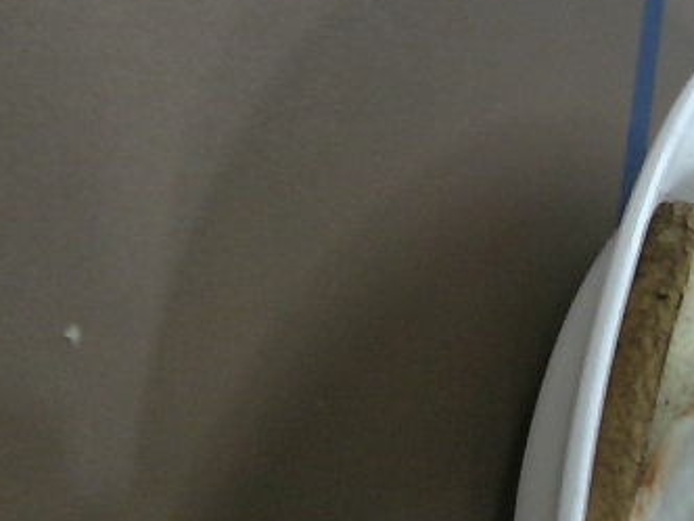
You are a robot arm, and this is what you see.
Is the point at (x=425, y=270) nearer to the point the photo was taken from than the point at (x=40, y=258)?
no
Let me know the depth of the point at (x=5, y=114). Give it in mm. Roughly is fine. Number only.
131
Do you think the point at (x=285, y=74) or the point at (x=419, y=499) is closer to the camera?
point at (x=285, y=74)
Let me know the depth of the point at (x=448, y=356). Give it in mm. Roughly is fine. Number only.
195
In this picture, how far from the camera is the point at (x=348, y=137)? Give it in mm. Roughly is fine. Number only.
172
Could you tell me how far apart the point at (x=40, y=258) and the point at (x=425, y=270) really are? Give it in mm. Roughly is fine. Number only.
76
